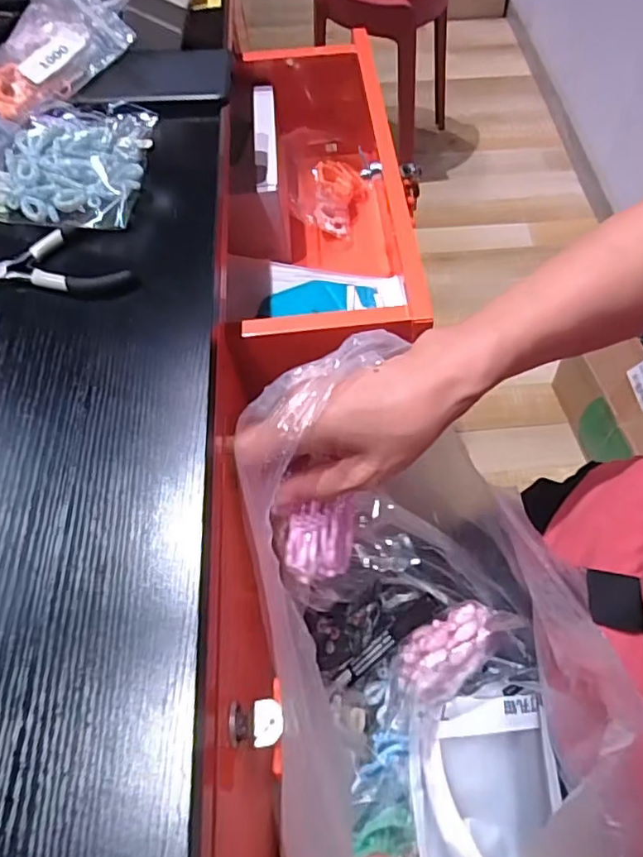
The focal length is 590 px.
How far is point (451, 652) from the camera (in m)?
0.38
